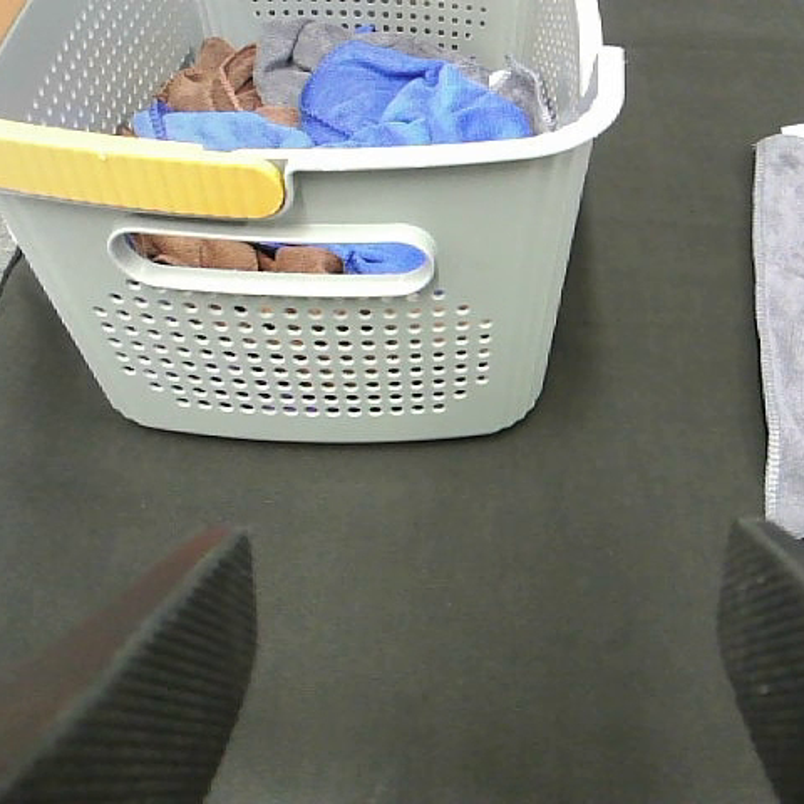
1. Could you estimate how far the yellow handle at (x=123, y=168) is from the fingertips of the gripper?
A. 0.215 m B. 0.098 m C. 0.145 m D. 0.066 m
A. 0.215 m
